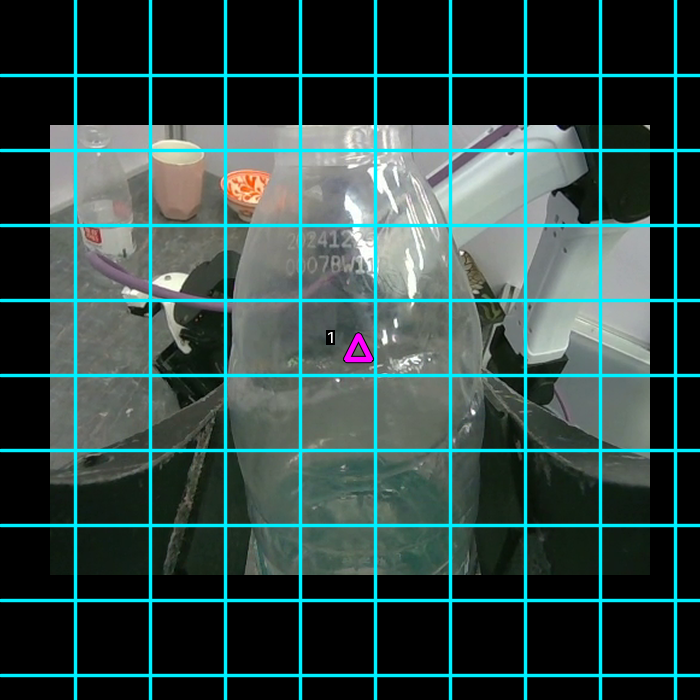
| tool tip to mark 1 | 7 centimetres |
